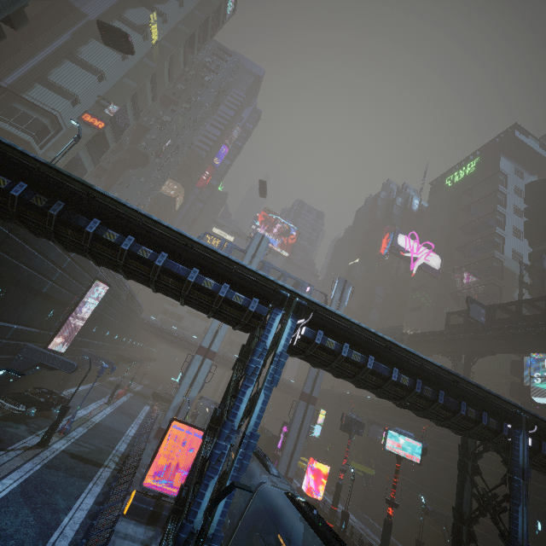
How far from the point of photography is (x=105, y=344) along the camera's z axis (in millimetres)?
37438

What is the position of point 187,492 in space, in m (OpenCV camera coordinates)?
(-3.24, 8.31, 10.33)

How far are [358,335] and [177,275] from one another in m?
8.14

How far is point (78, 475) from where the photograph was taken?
1600cm

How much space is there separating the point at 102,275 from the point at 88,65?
3657cm

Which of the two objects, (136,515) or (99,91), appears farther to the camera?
(99,91)

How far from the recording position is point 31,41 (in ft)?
126

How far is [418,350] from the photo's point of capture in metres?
43.8

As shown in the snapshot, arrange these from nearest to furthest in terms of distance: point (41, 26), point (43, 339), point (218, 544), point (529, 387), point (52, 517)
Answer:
point (218, 544) < point (52, 517) < point (43, 339) < point (529, 387) < point (41, 26)

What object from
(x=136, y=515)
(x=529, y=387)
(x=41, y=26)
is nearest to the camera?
(x=136, y=515)

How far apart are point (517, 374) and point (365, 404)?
20.9 m

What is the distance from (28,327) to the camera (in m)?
19.0

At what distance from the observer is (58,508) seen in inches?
499

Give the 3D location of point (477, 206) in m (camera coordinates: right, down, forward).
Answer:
(48.18, -15.59, 64.38)

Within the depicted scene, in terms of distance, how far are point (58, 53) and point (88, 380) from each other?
47.1 meters

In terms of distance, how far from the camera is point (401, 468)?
109 ft

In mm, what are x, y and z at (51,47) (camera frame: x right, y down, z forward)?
(-31829, -32443, 39250)

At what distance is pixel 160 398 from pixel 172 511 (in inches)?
1473

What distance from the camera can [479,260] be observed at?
184 feet

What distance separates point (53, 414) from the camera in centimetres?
2327

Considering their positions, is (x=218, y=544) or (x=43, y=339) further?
(x=43, y=339)

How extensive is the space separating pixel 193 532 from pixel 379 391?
892 centimetres

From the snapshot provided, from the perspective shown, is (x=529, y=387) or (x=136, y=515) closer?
(x=136, y=515)
